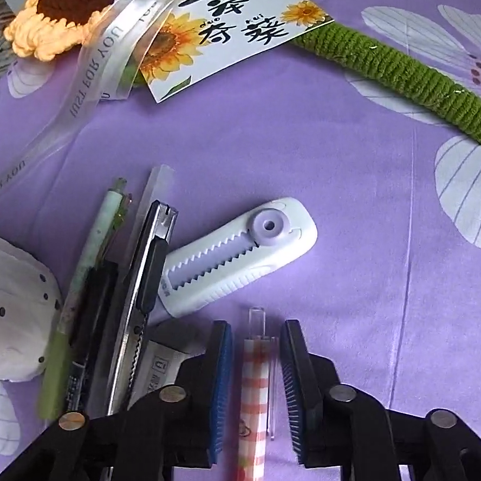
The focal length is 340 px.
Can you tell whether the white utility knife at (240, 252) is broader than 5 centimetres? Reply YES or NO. NO.
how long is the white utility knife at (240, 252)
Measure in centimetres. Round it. 7 centimetres.
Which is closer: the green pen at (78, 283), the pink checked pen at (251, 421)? The pink checked pen.
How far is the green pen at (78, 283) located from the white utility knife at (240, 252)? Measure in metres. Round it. 0.08 metres.
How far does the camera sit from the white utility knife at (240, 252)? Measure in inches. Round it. 5 inches.
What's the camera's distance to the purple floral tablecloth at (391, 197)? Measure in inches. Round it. 6 inches.
